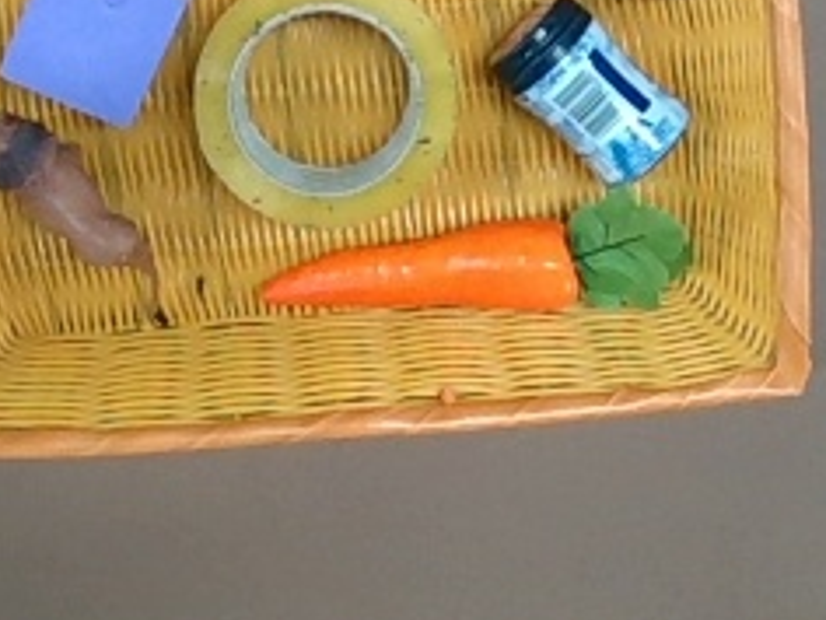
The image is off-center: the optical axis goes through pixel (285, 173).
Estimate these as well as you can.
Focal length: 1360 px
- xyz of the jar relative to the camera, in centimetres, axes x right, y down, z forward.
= (12.8, -3.5, 56.9)
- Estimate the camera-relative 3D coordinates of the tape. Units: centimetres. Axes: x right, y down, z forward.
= (1.8, -3.8, 61.8)
